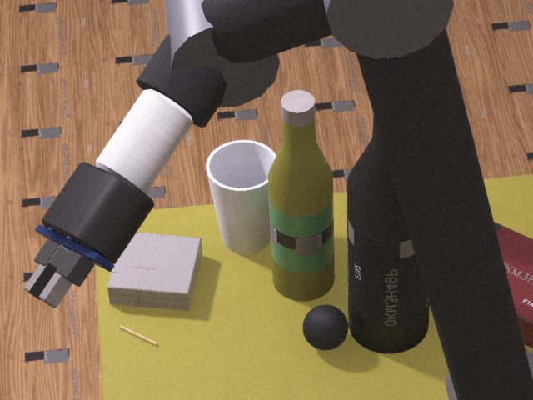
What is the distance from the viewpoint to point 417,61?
136.8 cm

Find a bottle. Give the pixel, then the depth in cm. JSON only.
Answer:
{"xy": [381, 260], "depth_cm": 182.1}

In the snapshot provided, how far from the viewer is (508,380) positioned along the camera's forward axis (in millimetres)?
1615

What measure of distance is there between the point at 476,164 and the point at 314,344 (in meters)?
0.469

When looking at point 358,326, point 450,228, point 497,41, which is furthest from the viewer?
point 497,41

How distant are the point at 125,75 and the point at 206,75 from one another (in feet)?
5.773

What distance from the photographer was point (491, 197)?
2.051m

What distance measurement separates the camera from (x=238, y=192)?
193.3 centimetres

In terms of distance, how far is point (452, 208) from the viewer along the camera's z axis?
1.470m

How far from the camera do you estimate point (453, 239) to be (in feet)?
4.893

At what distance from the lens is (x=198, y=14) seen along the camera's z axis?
153.0 cm

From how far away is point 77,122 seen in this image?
321.3 centimetres

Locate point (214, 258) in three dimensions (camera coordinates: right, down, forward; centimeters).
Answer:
(-5.1, 5.8, 200.4)

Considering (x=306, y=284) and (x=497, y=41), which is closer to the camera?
(x=306, y=284)

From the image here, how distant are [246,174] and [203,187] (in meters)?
1.101

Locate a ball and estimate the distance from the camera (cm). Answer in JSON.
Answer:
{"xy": [325, 327], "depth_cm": 188.6}

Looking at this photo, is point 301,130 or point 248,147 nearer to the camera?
point 301,130

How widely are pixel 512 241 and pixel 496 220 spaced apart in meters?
0.075

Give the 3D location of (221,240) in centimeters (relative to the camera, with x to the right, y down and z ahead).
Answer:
(-4.4, 4.0, 202.1)
